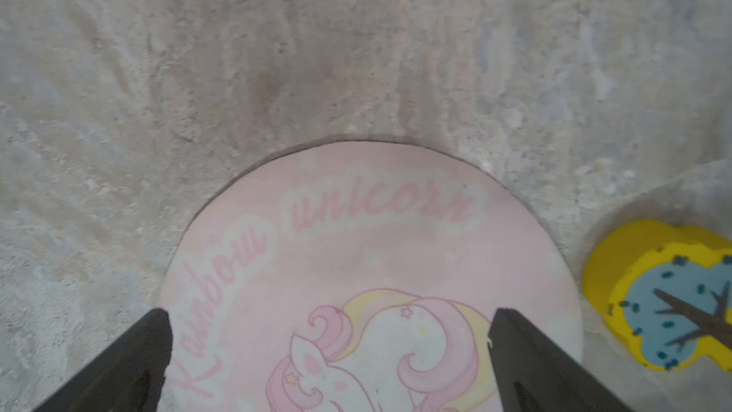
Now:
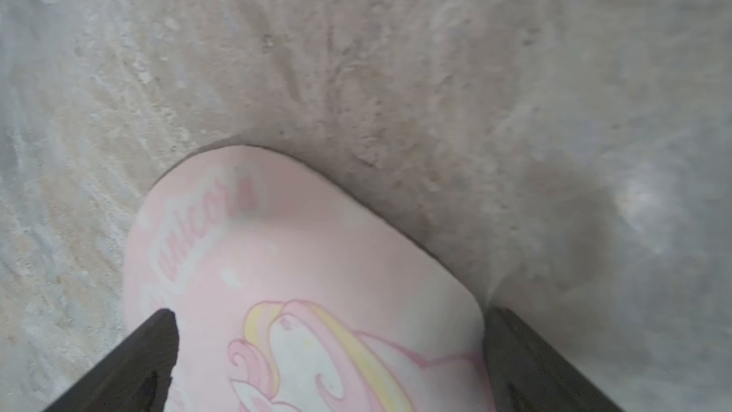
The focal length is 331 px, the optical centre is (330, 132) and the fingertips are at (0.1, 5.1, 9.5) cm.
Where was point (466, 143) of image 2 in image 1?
[252, 120]
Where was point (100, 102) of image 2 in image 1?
out of view
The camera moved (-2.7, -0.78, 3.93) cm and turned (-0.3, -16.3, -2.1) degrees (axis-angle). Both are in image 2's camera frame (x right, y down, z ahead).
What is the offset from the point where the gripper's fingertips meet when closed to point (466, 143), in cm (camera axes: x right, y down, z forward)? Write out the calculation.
Same point in image 1: (252, 120)
Lens distortion: small
Without the rotation = (252, 120) rotated by (0.3, 16.3, 2.1) degrees = (348, 118)
Parallax in x = 348 - 466 = -118 px
Pixels from centre = 348 - 330 = 18 px
Depth = (focal length × move right - pixels from centre × move ahead) / parallax = (331 × (-2.7) - 18 × 3.93) / (-118) = (-893.7 - 70.74) / (-118) = -964.44 / (-118) = 8.2 cm
Right of the camera = (x - centre x) × depth / focal length = (466 - 330) × 8.2 / 331 = 3.4 cm
Down from the camera = (y - centre y) × depth / focal length = (143 - 132) × 8.2 / 331 = 0.3 cm
From the fingertips = (right, down, depth) - fingertips = (3.4, 0.3, 8.2) - (0.1, 5.1, 9.5) = (3.3, -4.8, -1.3) cm
Between the fingers? no
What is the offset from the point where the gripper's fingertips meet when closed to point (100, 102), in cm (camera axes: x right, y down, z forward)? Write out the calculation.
Same point in image 1: out of view, so can't triangulate
Depth by eye ≈ 12.5 cm
Right of the camera = (x - centre x) × depth / focal length = (100 - 330) × 12.5 / 331 = -8.7 cm
Down from the camera = (y - centre y) × depth / focal length = (102 - 132) × 12.5 / 331 = -1.1 cm
From the fingertips = (right, down, depth) - fingertips = (-8.7, -1.1, 12.5) - (0.1, 5.1, 9.5) = (-8.8, -6.2, 3.0) cm
Between the fingers? no
